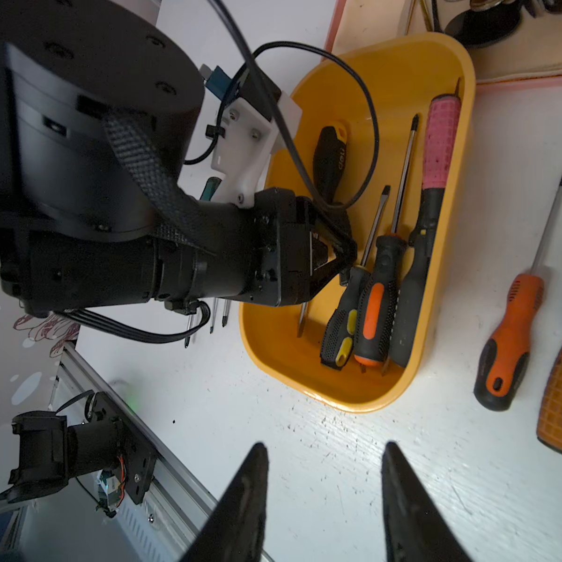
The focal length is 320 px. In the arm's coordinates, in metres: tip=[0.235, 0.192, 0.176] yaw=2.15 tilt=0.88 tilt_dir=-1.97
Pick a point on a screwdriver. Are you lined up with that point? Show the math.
Screwdriver: at (507, 350)
Spot straight below the gripper: (448, 400)
Offset right in the picture ~ 0.043 m
Offset up in the picture ~ 0.033 m
Picture right, in the arm's axes = (cos(yaw), sin(yaw)) = (cos(2.15), sin(2.15)) = (-0.547, 0.837)
Picture up, in the arm's axes = (-sin(yaw), cos(yaw)) = (-0.837, -0.547)
Move = offset right * picture right + offset up * picture up = 0.043 * (-0.547, 0.837) + 0.033 * (-0.837, -0.547) = (-0.051, 0.018) m
New position = tip + move = (0.235, 0.192) + (-0.051, 0.018) = (0.184, 0.210) m
Length of the move = sqrt((-0.051)**2 + 0.018**2) = 0.054 m
Lined up (within 0.02 m)? 0.054 >= 0.02, so no
